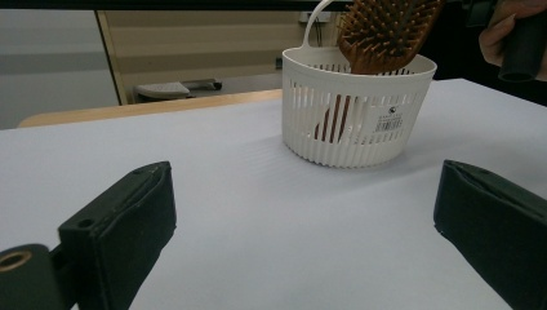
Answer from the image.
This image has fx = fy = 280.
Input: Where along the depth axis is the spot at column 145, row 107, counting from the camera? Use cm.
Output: It's about 44.1 cm away.
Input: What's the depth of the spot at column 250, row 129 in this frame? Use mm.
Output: Somewhere near 360 mm.
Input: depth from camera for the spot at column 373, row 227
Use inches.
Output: I'd estimate 8.9 in.
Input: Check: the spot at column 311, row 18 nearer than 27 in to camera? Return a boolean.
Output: True
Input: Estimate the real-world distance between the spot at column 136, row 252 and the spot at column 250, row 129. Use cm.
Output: It comes to 29.6 cm.
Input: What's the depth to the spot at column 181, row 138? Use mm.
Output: I'd estimate 333 mm.
